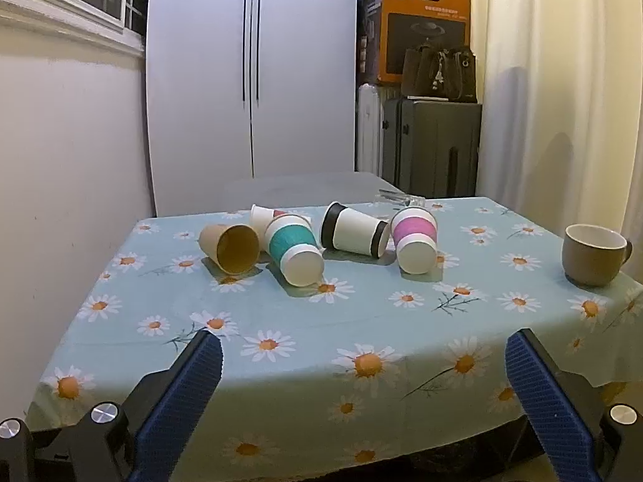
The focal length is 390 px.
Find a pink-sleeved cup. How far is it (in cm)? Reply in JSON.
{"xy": [414, 225], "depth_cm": 54.3}
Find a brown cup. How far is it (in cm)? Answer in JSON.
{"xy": [230, 245], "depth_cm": 50.6}
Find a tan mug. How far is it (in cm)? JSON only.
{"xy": [595, 253], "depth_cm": 46.0}
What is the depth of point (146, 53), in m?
1.425
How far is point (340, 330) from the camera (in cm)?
40.1
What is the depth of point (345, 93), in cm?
177.5
